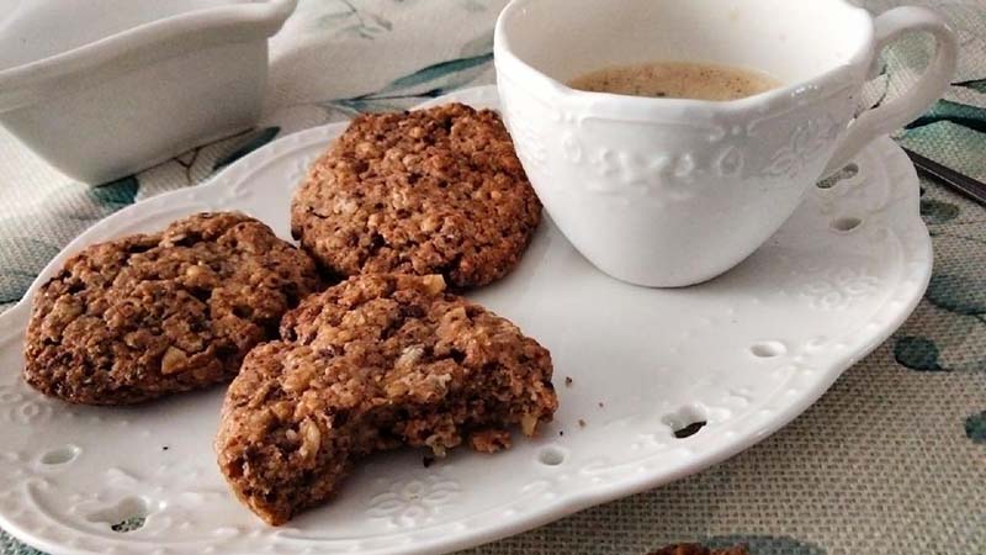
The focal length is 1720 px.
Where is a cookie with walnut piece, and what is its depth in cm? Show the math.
Pixel: (374, 389)
Opposite edges: (216, 440), (536, 342)
Apparent span = √((536 - 216)² + (440 - 342)²) = 335 px
Real span ≈ 6.5 cm
Distance from the camera = focal length · real span / apparent span = 1720 · 6.5 / 335 = 33.4 cm
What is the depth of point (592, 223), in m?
0.369
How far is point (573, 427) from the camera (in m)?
0.340
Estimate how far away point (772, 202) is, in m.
0.360
